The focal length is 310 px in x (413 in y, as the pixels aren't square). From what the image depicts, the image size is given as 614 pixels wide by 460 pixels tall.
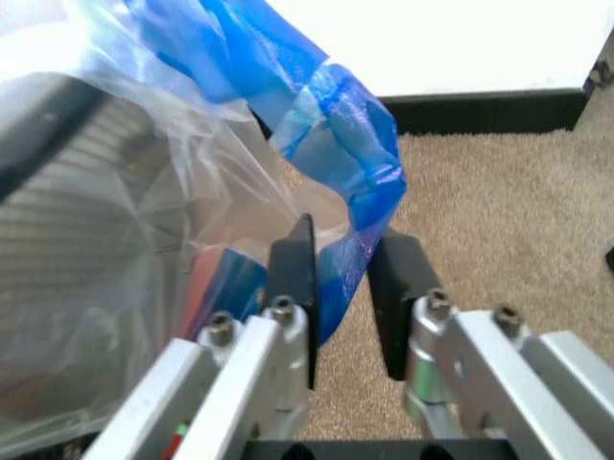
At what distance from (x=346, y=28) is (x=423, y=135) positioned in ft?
0.542

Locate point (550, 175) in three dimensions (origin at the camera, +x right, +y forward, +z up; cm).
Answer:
(32.1, 40.2, 5.6)

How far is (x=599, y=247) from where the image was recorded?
0.338m

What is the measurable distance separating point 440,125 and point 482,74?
6.8 centimetres

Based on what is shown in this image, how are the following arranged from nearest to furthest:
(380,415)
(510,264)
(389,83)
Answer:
(380,415) < (510,264) < (389,83)

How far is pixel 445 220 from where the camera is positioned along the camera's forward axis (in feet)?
1.241

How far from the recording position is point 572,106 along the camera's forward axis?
0.426 metres

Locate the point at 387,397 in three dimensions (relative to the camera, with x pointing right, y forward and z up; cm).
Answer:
(7.6, 28.5, -11.2)

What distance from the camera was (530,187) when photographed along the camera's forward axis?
0.394 meters

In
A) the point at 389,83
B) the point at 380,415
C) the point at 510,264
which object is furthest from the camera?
the point at 389,83

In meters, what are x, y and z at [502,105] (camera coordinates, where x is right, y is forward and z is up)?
(0.275, 0.427, 0.132)

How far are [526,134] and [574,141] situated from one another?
0.060 meters

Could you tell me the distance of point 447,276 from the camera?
13.38 inches

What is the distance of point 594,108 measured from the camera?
46.5 cm

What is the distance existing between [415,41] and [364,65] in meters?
0.066

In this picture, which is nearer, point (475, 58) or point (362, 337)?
point (362, 337)

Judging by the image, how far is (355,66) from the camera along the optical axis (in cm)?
40.8

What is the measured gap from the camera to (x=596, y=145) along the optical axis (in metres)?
0.424

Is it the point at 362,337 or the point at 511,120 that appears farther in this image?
the point at 511,120

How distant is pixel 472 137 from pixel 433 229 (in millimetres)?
154

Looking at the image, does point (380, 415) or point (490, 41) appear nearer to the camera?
point (380, 415)

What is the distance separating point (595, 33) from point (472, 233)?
0.240 metres

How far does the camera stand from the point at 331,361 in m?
0.305
